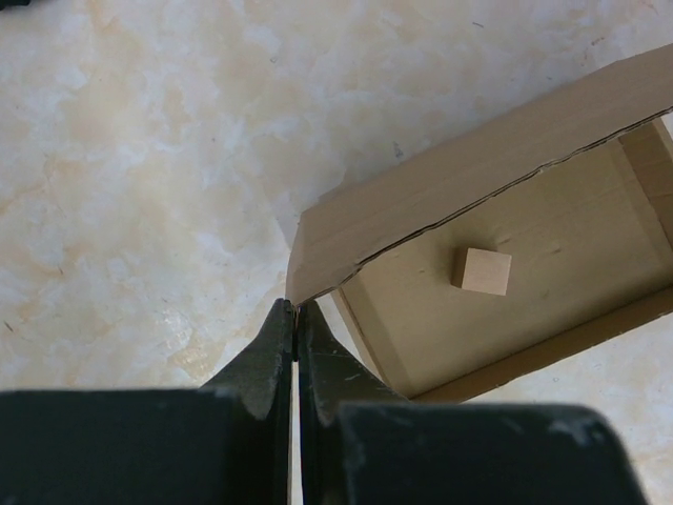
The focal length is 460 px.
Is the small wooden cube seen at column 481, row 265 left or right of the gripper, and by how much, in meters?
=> 0.108 m right
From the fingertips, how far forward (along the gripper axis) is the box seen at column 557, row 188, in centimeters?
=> about 12.9 cm
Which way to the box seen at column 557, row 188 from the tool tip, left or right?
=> right
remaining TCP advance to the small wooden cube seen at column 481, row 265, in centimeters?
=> about 8.5 cm
